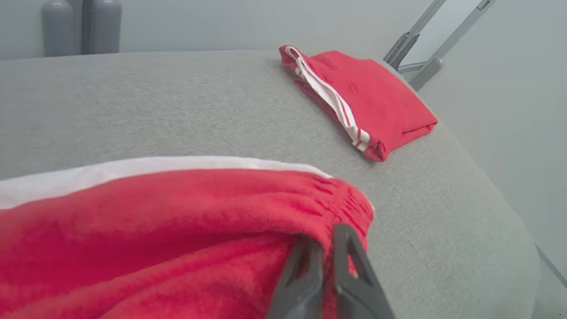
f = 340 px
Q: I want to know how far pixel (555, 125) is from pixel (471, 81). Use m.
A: Around 0.229 m.
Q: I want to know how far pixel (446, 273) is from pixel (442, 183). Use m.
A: Around 0.150 m.
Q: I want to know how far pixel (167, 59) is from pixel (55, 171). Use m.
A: Around 0.172 m.
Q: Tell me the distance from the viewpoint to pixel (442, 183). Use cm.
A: Around 46.2 cm.
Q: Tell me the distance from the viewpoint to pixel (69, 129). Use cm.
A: Approximately 26.4 cm.
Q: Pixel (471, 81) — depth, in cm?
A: That's 84.5 cm.
